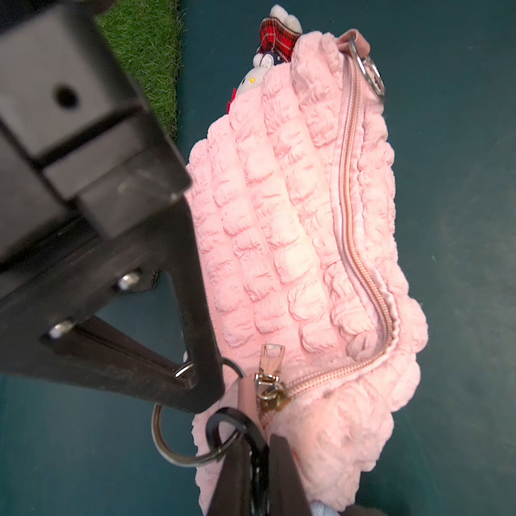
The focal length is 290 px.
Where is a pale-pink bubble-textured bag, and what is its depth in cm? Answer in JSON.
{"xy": [289, 196], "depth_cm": 16.6}
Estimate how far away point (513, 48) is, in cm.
20.0
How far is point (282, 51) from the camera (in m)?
0.225
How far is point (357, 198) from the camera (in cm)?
14.9
